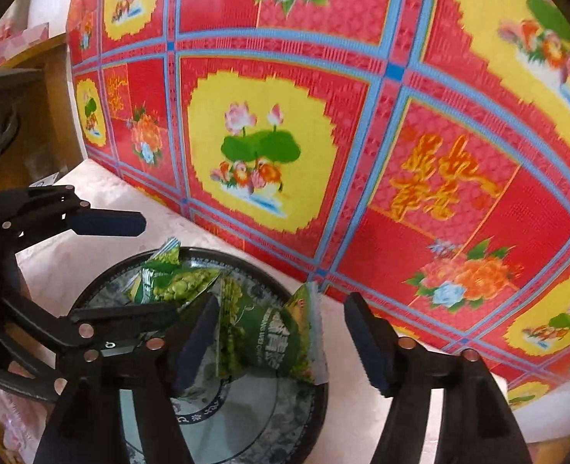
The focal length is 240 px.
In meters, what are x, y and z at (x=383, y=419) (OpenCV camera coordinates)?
(0.064, 0.120, 0.107)

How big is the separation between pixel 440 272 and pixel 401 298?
4.0 cm

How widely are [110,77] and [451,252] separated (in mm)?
338

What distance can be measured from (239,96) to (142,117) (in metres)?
0.123

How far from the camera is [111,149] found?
242 mm

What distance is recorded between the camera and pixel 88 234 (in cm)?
11.6

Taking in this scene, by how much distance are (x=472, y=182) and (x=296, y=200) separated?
0.106m

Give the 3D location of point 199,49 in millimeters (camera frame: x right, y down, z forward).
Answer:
(-54, -115, 110)

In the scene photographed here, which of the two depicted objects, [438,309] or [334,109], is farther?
[438,309]

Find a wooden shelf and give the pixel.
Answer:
(47, 103)

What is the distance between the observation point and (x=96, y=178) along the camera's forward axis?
0.236 m

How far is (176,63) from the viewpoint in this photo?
4.83 inches

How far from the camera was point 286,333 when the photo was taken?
10.3 cm

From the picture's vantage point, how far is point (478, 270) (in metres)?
0.109

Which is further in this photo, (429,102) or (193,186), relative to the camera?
(193,186)

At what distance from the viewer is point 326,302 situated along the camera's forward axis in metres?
0.173

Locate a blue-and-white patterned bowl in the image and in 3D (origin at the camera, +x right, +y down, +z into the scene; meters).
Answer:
(305, 412), at (0.012, 0.098, 0.102)

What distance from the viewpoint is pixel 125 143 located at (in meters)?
0.215
